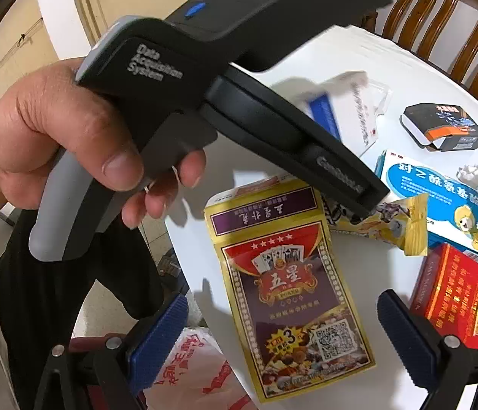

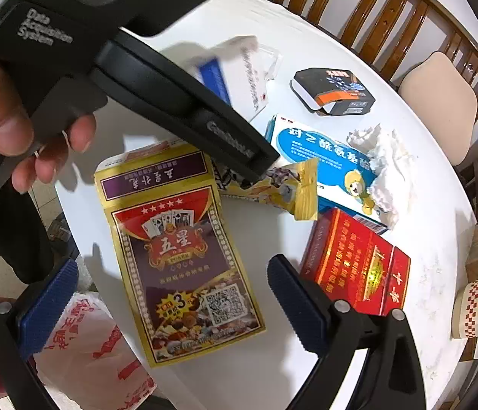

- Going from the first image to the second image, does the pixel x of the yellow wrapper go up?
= no
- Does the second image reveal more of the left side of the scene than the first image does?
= no
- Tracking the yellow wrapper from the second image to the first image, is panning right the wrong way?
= no
